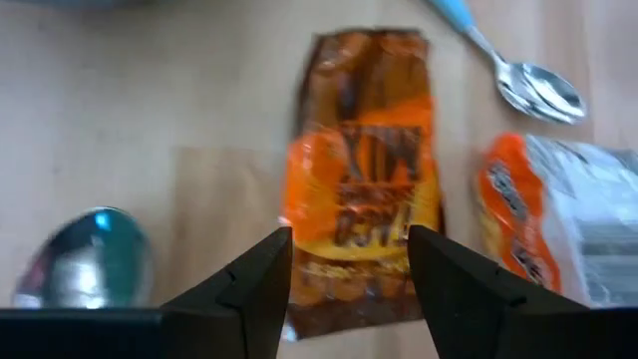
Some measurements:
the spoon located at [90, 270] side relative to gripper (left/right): left
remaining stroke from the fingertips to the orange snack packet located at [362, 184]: 1.7 cm
